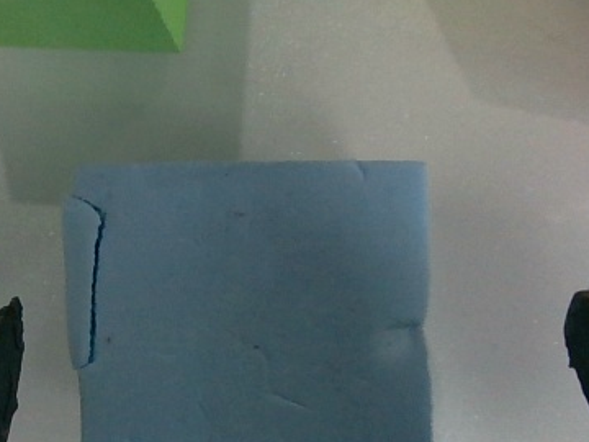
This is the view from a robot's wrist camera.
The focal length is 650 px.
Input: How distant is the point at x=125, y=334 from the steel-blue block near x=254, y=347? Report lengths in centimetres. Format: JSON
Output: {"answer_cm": 2.1}
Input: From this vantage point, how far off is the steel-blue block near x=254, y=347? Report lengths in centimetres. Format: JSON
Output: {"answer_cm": 10.6}
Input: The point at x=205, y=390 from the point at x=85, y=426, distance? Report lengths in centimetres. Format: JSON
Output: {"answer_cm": 2.0}
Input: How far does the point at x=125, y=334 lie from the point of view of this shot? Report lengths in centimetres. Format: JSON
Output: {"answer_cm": 10.5}
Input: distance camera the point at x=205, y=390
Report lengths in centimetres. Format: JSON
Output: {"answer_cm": 10.5}
